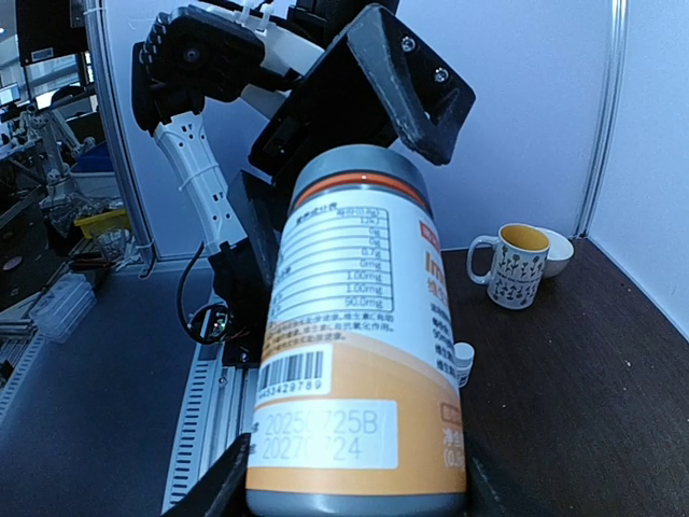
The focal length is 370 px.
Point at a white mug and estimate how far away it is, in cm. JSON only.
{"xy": [512, 279], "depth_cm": 52.8}
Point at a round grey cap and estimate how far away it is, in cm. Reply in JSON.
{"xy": [348, 158], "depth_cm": 11.2}
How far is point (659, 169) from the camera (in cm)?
52.8
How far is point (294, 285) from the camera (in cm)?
8.8
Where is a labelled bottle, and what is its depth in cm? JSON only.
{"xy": [357, 428], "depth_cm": 6.3}
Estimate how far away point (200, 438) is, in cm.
38.2
